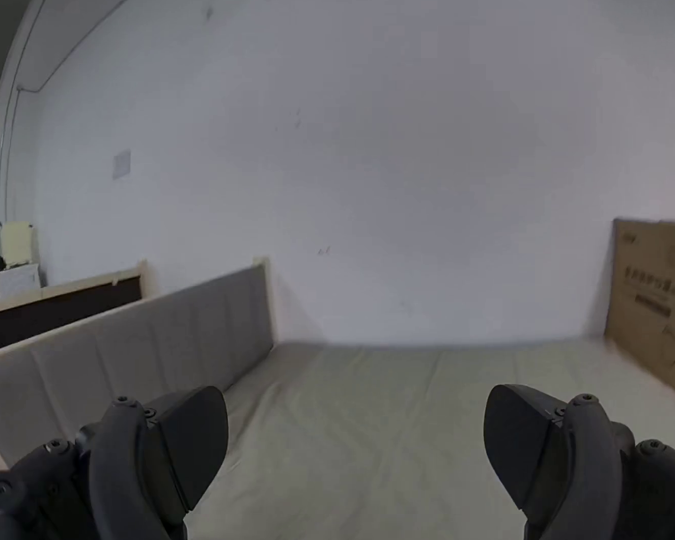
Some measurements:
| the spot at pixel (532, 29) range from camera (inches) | 29.7 |
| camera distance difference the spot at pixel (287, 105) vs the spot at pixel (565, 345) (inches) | 10.2 |
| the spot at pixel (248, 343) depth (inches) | 42.6 |
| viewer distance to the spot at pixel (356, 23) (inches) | 40.1 |
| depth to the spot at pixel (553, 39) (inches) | 28.8 |
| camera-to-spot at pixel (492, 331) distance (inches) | 40.4 |
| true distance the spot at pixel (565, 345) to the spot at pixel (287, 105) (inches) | 63.9 |
